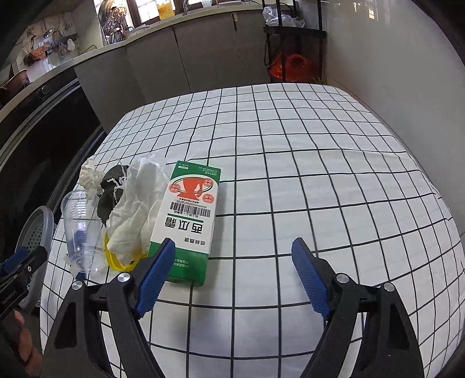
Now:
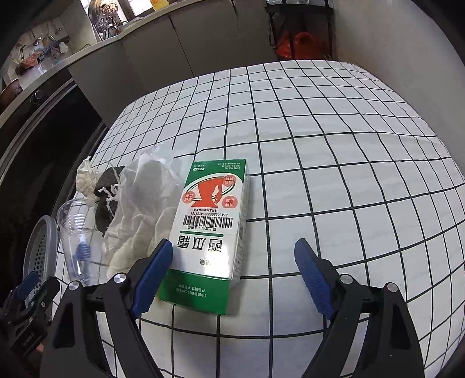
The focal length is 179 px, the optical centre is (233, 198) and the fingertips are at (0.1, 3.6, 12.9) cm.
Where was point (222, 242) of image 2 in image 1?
[202, 227]
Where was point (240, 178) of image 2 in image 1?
[216, 182]
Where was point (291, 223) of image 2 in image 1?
[254, 218]
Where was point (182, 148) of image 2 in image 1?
[173, 156]
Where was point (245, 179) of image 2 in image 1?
[219, 184]
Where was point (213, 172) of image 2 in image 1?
[195, 173]
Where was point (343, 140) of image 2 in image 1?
[308, 155]
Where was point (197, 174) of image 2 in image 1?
[182, 171]
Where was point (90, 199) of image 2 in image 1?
[91, 193]
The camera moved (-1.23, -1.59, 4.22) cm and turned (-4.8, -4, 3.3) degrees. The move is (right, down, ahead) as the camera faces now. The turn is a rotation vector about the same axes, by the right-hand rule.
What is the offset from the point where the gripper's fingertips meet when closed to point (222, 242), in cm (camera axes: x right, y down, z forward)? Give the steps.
In image 1: (202, 227)
Lens distortion: small
With the camera's turn undone = (202, 227) rotated by (4.8, 4, -3.3) degrees = (216, 213)
Parallax in y = 213 - 242 = -29 px
Pixels from centre = 213 - 198 = 15 px
Depth = (focal length · move down - pixels from centre · move ahead) / parallax = (179 · (-1.59) - 15 · 4.22) / (-29) = (-284.61 - 63.3) / (-29) = -347.91 / (-29) = 12.0 cm
Right of the camera = (x - centre x) · depth / focal length = (222 - 233) · 12.0 / 179 = -0.7 cm
Down from the camera = (y - centre y) · depth / focal length = (242 - 198) · 12.0 / 179 = 2.9 cm
Offset = (right, down, depth) - fingertips = (-0.7, 2.9, 12.0) - (0.1, 3.6, 12.9) = (-0.8, -0.7, -0.9) cm
Would closing now pinch that exact spot? yes
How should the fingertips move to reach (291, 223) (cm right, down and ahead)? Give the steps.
In image 1: (254, 218)
Lens distortion: too large to triangulate
Depth by eye ≈ 13.8 cm
Right of the camera ≈ 4.7 cm
Down from the camera ≈ 2.0 cm
Offset = (right, down, depth) - fingertips = (4.7, 2.0, 13.8) - (0.1, 3.6, 12.9) = (4.6, -1.6, 0.9) cm
Would closing now pinch that exact spot? maybe
